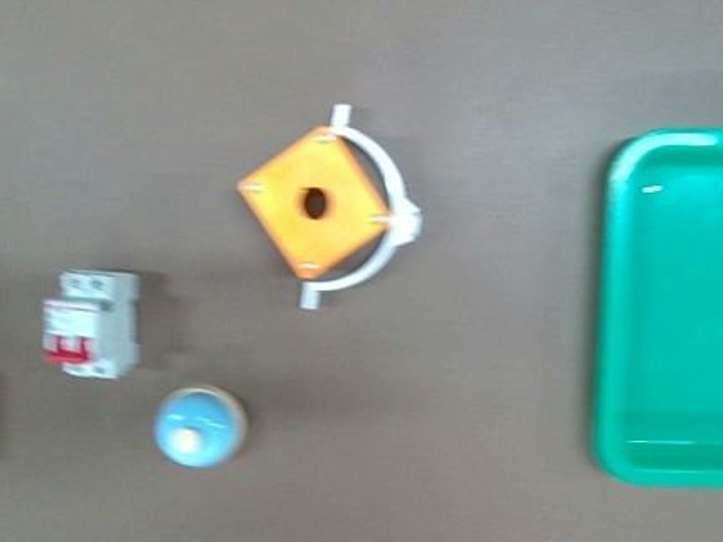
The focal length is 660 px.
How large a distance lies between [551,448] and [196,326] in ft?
0.98

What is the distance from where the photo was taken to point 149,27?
1.644 feet

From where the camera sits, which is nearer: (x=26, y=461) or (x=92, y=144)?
(x=92, y=144)

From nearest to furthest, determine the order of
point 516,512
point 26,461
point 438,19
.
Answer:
point 438,19 < point 516,512 < point 26,461

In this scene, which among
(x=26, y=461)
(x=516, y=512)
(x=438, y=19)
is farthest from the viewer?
(x=26, y=461)

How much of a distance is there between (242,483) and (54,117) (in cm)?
32.2

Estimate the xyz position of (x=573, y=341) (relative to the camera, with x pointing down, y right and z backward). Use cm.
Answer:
(5.5, 16.4, -49.4)

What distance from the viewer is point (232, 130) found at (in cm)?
50.3

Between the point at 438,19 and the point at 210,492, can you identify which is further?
the point at 210,492

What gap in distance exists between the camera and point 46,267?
53.0cm

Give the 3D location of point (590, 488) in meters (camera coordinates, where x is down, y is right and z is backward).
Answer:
(0.175, 0.184, -0.504)

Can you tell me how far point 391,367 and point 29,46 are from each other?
364 millimetres

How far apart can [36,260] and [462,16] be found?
1.234 ft

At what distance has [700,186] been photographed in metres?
0.47

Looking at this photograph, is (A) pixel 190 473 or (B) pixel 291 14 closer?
(B) pixel 291 14

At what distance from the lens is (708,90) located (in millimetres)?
465

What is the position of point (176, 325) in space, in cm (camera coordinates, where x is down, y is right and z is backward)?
(4.4, -14.6, -52.4)

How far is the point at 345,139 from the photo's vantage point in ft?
1.60

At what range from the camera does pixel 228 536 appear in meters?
0.54

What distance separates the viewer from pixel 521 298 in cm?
49.4

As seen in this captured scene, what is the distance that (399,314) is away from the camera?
50.5cm

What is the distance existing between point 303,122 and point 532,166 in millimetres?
173

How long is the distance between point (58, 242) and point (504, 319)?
35.4cm
